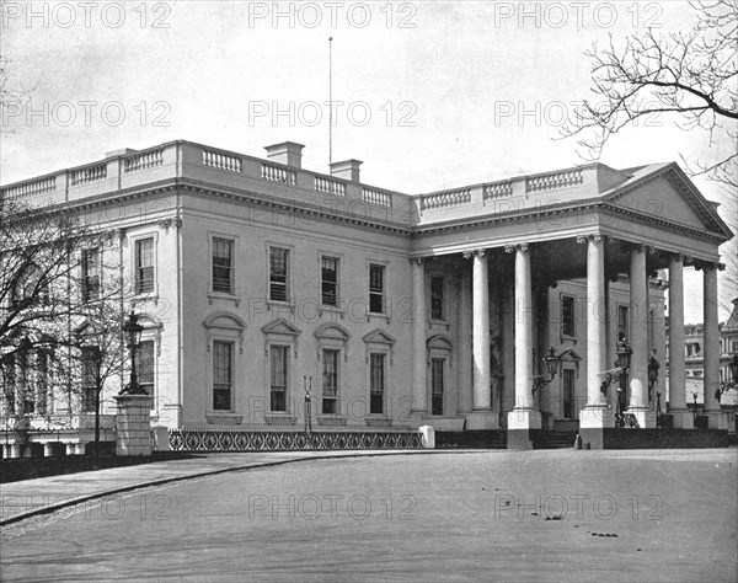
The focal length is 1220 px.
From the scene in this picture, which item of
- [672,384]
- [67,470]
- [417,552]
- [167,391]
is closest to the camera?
[417,552]

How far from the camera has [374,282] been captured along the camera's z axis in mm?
51281

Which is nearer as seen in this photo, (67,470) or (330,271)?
(67,470)

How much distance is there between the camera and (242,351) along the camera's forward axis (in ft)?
146

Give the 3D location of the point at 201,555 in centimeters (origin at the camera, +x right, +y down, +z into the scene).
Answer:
(-190, 298, 1380)

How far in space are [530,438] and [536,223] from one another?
854 centimetres

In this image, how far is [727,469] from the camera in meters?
29.0

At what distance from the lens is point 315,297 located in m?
47.7

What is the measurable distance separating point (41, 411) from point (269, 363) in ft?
27.8

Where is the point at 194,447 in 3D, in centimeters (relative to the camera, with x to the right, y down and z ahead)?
(-577, 516, 4047)

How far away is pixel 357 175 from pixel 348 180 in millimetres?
2870

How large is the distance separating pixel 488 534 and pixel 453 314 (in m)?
39.3

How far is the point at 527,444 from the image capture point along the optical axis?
47.4m

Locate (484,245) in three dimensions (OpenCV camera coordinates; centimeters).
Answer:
(474, -190, 5028)

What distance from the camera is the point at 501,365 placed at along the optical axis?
56594mm

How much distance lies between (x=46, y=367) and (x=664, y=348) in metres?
45.9

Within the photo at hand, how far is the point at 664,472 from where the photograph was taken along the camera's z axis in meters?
27.0

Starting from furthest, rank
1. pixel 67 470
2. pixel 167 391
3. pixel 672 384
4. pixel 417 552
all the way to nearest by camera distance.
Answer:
pixel 672 384
pixel 167 391
pixel 67 470
pixel 417 552

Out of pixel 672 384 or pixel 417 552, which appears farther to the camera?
pixel 672 384

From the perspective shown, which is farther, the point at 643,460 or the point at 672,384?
the point at 672,384

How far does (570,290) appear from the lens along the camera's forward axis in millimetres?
61875

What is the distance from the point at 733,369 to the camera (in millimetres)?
35312

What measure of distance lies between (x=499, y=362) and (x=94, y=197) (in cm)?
2119
